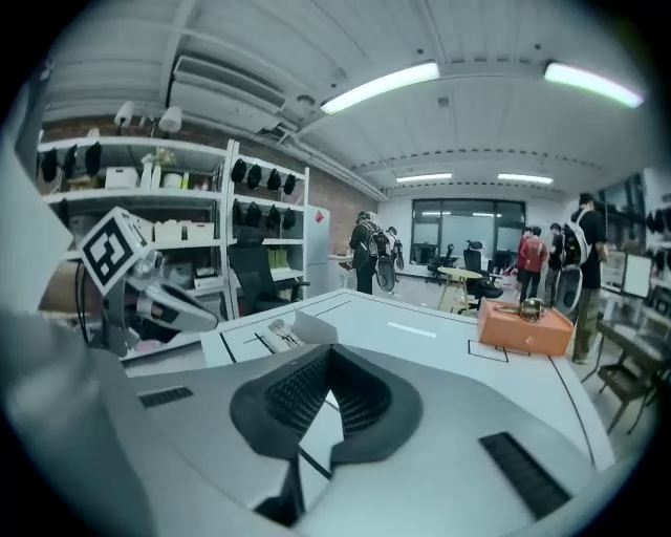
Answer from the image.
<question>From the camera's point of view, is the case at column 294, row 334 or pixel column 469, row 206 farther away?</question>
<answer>pixel column 469, row 206</answer>
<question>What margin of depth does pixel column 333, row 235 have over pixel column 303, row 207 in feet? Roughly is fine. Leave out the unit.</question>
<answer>5</answer>
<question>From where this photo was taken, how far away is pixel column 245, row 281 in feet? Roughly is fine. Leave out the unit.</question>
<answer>4</answer>
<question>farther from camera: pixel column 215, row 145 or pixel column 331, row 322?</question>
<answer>pixel column 215, row 145</answer>
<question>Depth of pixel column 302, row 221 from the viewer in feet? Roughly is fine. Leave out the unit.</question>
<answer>7</answer>
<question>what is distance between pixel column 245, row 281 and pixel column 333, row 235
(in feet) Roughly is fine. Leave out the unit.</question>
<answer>9</answer>
